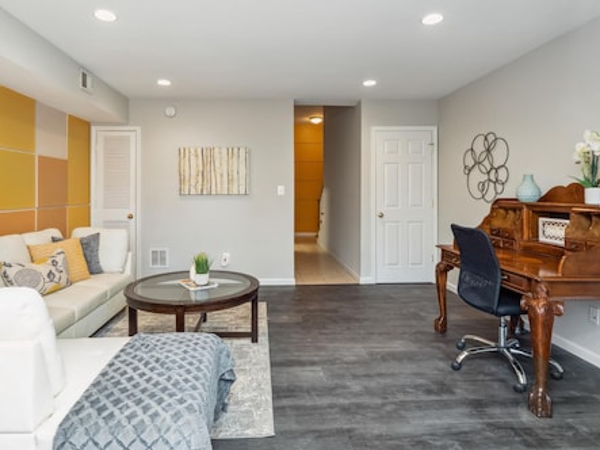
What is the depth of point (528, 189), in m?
3.041
